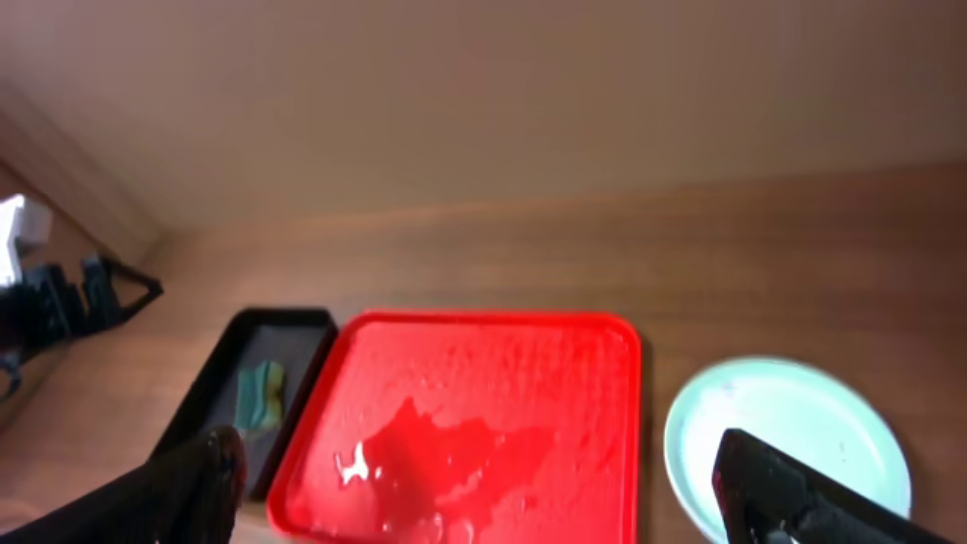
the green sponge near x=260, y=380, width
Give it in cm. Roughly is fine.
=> roughly 6 cm
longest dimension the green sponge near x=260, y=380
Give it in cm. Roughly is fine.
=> roughly 9 cm
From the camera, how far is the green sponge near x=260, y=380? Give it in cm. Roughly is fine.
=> roughly 66 cm
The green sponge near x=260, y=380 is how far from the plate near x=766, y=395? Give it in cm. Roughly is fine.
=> roughly 60 cm
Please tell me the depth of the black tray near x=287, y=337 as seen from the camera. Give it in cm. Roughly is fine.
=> roughly 73 cm
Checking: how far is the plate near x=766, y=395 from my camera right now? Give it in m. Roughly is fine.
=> roughly 0.48 m
